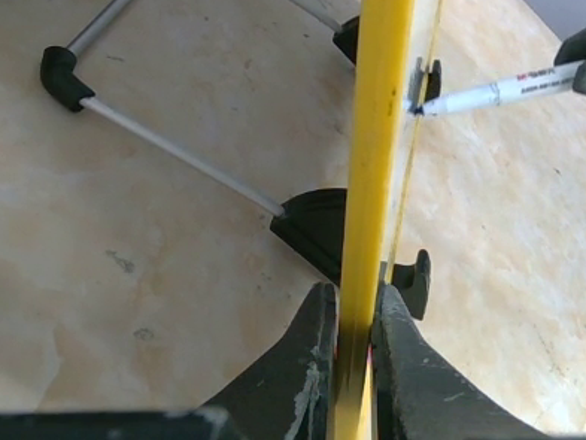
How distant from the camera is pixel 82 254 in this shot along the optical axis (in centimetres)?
20.8

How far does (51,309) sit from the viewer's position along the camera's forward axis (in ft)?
0.631

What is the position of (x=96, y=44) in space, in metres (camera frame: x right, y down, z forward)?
(-0.076, -0.069, 0.258)

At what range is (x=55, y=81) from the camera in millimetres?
230

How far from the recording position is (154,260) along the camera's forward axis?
0.223 meters

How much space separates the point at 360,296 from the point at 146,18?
0.212m

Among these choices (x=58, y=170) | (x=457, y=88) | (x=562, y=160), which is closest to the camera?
(x=58, y=170)

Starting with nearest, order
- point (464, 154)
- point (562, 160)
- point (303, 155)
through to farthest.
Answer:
point (303, 155)
point (464, 154)
point (562, 160)

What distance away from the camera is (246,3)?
33.8 centimetres

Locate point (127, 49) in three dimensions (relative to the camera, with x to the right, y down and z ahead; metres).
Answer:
(-0.066, -0.069, 0.268)

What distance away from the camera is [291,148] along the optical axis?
0.985 feet

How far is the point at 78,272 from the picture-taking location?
0.668ft

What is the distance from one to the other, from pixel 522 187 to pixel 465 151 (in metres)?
0.059

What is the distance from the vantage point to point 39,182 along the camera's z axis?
21.2cm

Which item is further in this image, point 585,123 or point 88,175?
point 585,123

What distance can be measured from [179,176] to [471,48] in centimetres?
34.9

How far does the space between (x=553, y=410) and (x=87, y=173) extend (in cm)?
25.4

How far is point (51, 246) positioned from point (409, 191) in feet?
0.649

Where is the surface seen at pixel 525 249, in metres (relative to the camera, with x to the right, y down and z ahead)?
(0.147, 0.019, 0.395)

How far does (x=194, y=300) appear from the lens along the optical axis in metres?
0.224

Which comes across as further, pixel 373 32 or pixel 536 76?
pixel 536 76

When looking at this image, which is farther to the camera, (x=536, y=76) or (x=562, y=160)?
(x=562, y=160)

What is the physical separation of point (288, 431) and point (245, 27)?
10.83 inches
